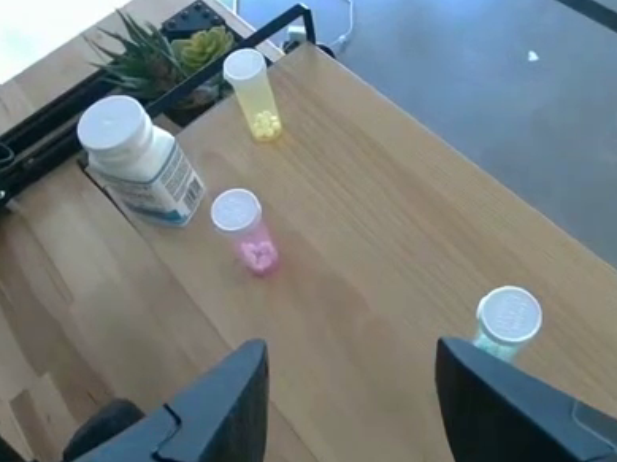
Operator: Which side of the greenish bottle at (508, 323) do I put my fingers on to slide it farther from the gripper, left or right, in the camera view?
Robot: Left.
Operator: In 'from the camera, the pink bottle at (241, 234) is on the ___ of the large white bottle at (140, 156)', which option is incorrect, right or left?
Robot: Left.
Operator: In a frame centered on the pale yellow bottle at (252, 96) with image x pointing right, is the x coordinate of the greenish bottle at (508, 323) negative or positive?
Robot: Positive.
Operator: Viewed upside down, would the large white bottle at (140, 156) look lower in the photo than the pink bottle at (241, 234)?
Robot: Yes.
Operator: Scanning the image from left to right, is the large white bottle at (140, 156) passed before the pale yellow bottle at (252, 96)?
Robot: Yes.
Operator: With y measured upward from the image's bottom edge, is the y of the pink bottle at (241, 234) greater than the y of the large white bottle at (140, 156)?
Robot: No.
